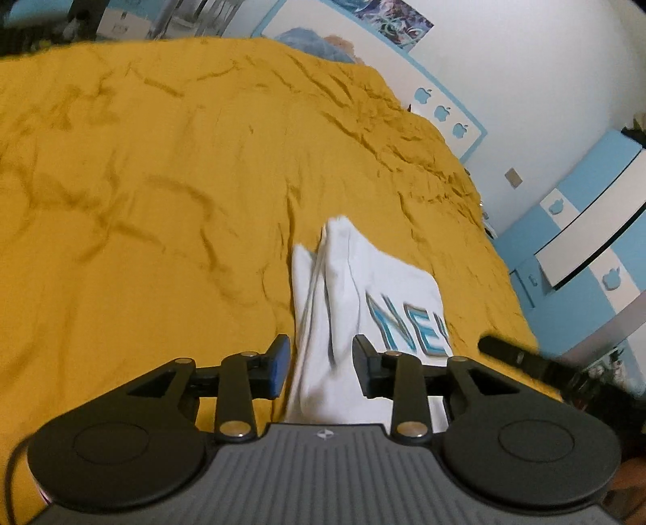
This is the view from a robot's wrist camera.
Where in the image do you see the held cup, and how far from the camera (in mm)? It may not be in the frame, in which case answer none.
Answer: none
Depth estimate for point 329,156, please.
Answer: About 663 millimetres.
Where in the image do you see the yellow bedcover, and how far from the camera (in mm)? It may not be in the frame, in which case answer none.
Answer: 162,226, 250 millimetres
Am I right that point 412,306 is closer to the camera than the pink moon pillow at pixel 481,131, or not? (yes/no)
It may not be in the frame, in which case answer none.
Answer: none
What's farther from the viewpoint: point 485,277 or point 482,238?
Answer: Point 482,238.
